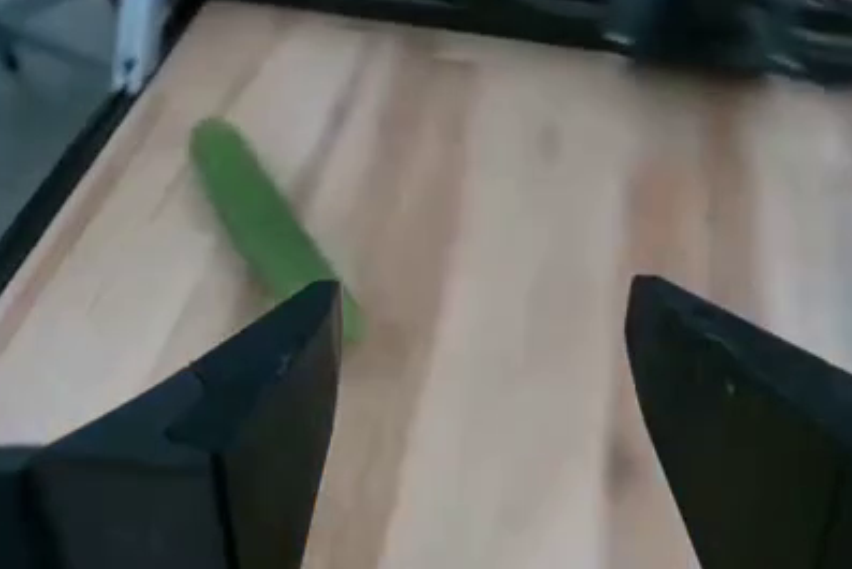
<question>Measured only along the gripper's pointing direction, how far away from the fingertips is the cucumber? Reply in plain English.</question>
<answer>226 mm more.</answer>
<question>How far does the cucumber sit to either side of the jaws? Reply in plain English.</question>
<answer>Probably 82 mm left.</answer>
